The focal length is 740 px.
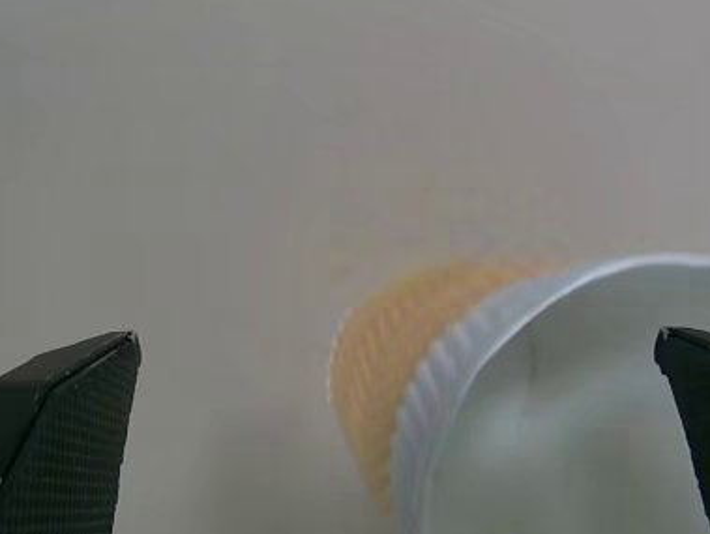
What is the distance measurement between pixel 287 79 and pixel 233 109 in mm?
15

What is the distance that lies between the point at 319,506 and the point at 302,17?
118 mm

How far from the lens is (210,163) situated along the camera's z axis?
17.3cm

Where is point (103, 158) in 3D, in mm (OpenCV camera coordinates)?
(-57, -25, 166)

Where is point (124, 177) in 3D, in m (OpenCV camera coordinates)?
(-0.053, -0.021, 0.168)

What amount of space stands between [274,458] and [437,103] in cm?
9.6

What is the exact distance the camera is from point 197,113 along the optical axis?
0.171 m

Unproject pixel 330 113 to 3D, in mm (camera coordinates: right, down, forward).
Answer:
(-6, -37, 180)

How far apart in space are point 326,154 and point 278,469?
77 mm

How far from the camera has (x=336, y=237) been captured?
0.182 metres

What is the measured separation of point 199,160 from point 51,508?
0.113 meters

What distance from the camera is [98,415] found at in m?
0.085

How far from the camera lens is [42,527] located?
0.068m

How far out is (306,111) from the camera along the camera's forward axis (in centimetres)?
17.8

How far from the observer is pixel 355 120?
18.1cm

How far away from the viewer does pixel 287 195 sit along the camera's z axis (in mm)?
178

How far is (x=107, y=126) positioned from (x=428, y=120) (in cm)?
7.7

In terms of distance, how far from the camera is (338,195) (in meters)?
0.182
